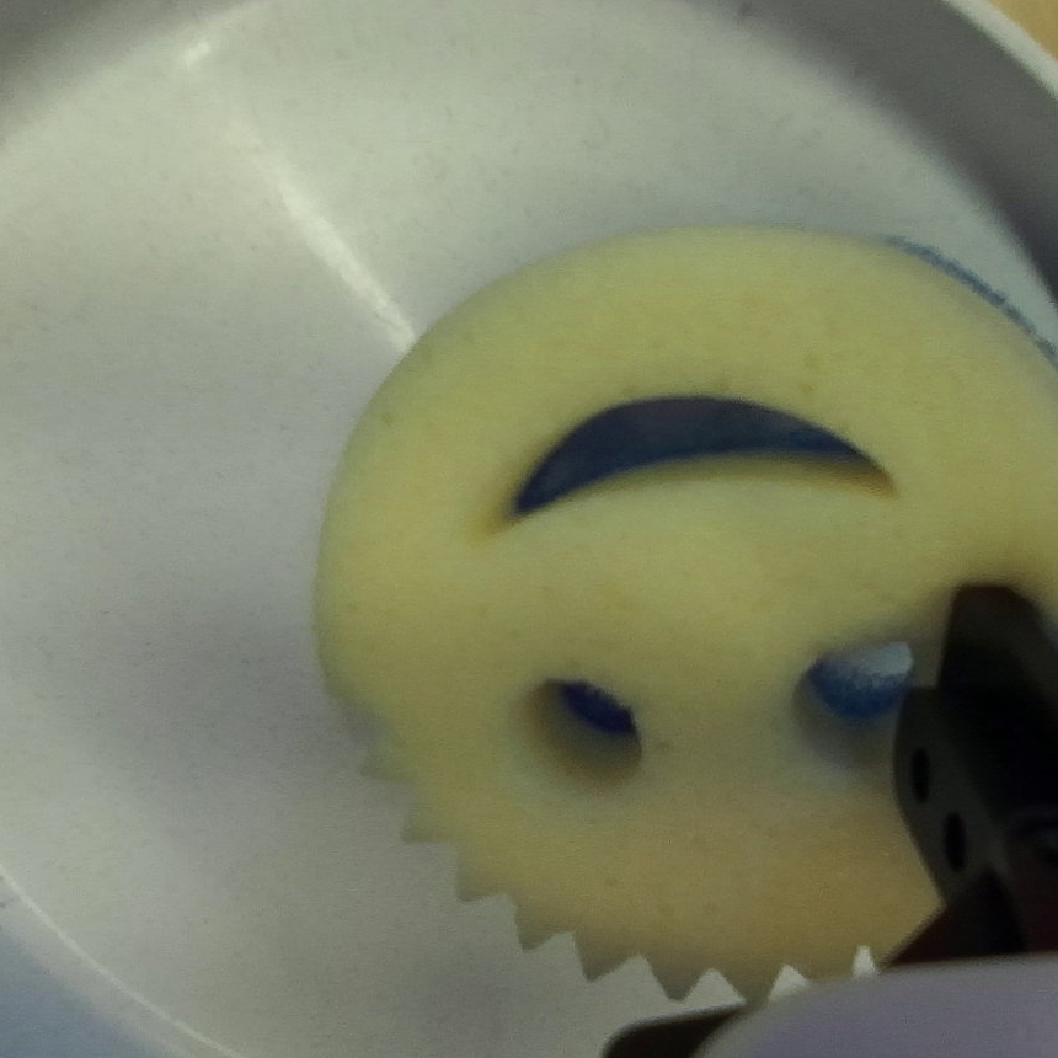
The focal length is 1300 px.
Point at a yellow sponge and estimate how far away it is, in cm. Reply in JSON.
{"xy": [705, 578], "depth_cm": 15.5}
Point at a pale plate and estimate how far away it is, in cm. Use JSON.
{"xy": [37, 614], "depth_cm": 23.6}
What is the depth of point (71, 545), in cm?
22.9
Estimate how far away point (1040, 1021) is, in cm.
7.4
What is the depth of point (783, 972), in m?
0.179
